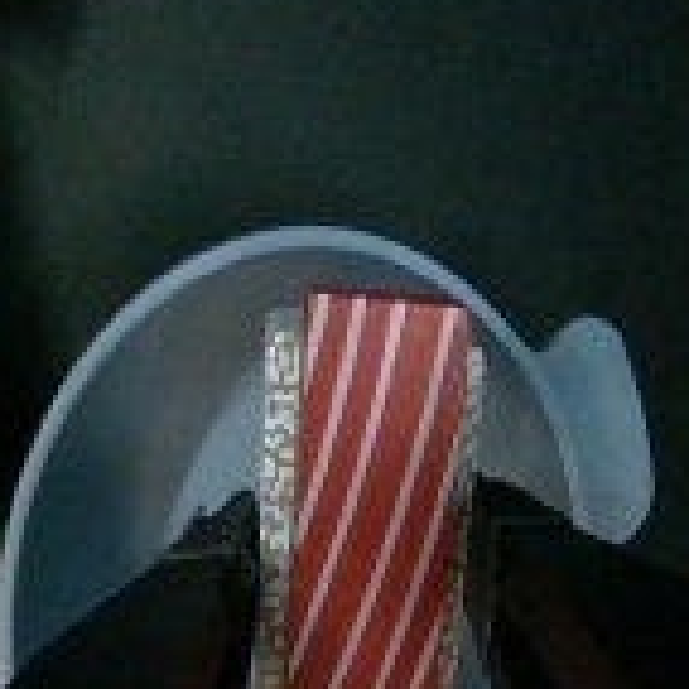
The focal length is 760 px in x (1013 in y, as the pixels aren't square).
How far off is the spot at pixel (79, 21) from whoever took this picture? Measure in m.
0.173
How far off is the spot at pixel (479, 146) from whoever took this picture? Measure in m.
0.199
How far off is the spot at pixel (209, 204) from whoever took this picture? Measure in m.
0.184
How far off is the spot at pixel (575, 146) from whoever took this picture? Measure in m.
0.206
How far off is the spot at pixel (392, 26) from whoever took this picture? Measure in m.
0.190
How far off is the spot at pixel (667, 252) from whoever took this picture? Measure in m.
0.216
